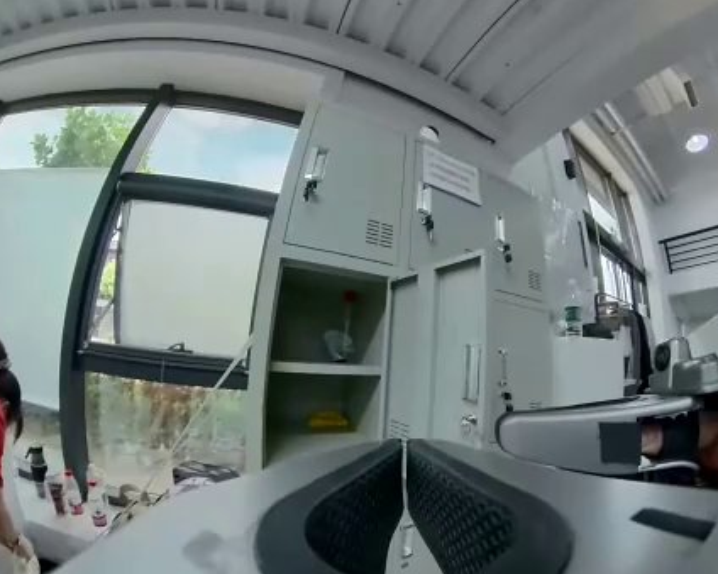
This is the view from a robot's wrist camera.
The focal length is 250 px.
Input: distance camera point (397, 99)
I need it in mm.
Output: 1409 mm
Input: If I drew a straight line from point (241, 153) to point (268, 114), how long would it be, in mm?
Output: 321 mm
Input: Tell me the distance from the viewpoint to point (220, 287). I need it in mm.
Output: 1243 mm
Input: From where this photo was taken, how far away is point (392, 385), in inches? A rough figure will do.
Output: 21 in
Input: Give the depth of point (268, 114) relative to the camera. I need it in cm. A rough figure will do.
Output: 143 cm
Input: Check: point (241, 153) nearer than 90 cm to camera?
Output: No
